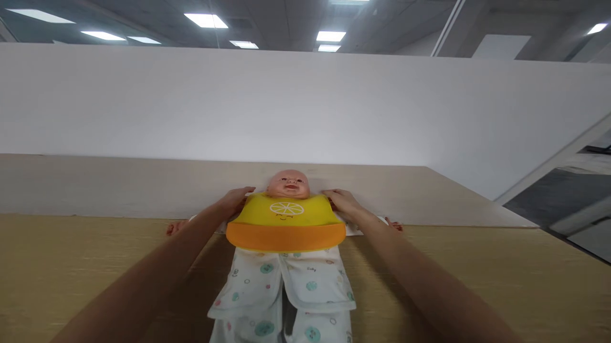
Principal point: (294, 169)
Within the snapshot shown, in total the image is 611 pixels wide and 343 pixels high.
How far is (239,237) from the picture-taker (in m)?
0.257

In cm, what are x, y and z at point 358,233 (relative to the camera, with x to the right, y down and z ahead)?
(13.7, 18.1, 33.5)

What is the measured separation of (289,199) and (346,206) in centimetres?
13.5

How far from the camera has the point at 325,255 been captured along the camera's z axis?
25.3 centimetres

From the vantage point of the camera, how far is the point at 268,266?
220 mm

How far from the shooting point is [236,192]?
1.199ft

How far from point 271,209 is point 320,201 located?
128mm

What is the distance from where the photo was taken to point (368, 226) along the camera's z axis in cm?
28.8

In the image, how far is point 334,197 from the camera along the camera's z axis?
36.0cm

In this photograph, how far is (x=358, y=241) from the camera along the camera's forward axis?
0.338 m

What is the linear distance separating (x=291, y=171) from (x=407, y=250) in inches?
12.11

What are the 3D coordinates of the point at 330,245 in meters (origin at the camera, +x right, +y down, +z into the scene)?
(0.059, 0.164, 0.256)

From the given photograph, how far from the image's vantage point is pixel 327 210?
35.2 cm

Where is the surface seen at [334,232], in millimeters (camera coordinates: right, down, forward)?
(67, 143, 267)

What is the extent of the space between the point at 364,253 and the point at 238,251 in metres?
0.241

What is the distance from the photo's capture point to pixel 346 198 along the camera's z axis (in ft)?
1.146
